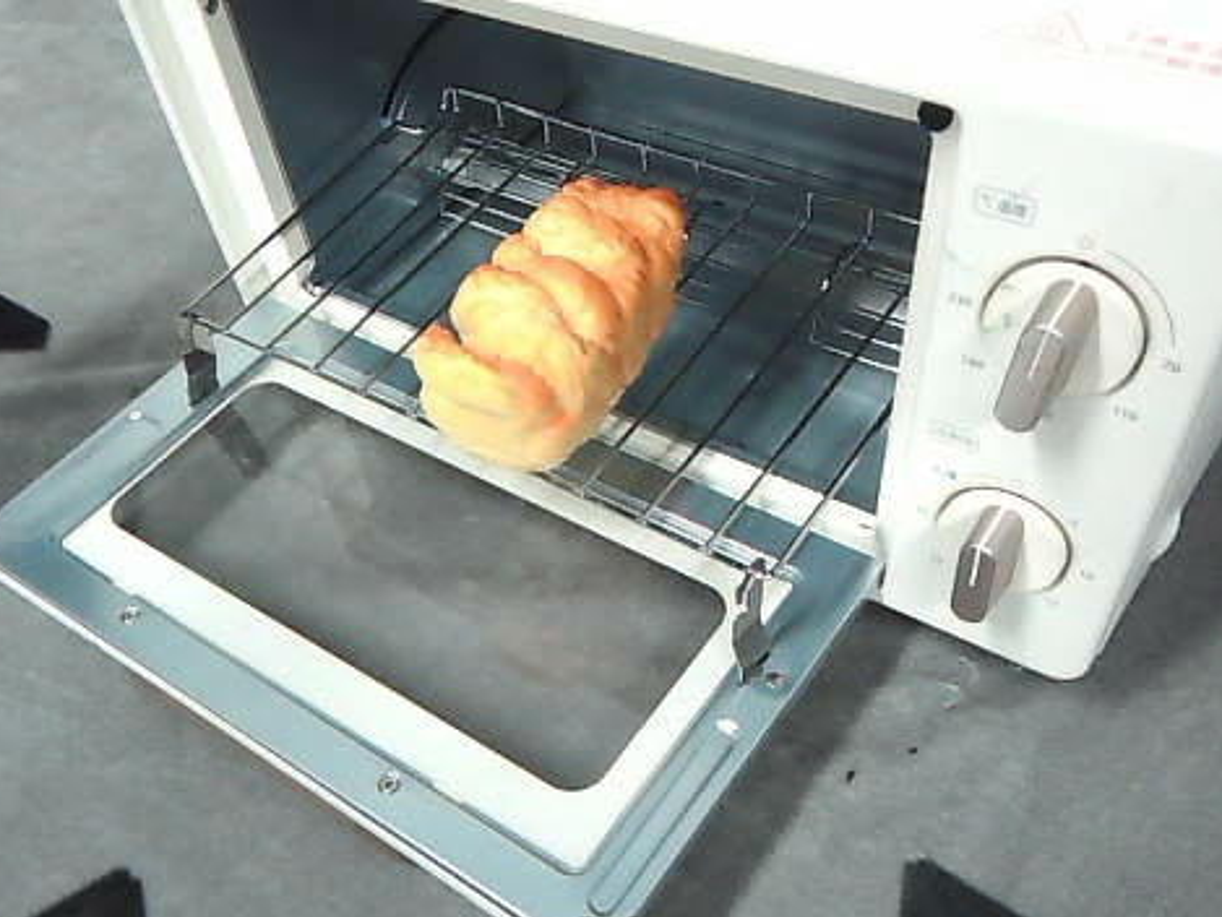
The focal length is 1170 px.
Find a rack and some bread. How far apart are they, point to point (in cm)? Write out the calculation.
Rack: at (751, 418), depth ≈ 44.0 cm
Bread: at (561, 319), depth ≈ 35.0 cm
Difference in the image plane ≈ 7.6 cm
Depth difference = 44.0 - 35.0 = 9.0 cm
Straight-line distance = √(difference in the image plane² + depth difference²) = √(7.6² + 9.0²) = 11.8 cm
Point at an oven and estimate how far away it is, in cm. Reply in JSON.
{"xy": [1007, 248], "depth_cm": 26.4}
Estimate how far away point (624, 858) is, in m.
0.331
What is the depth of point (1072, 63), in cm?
24.0
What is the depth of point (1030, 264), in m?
0.263
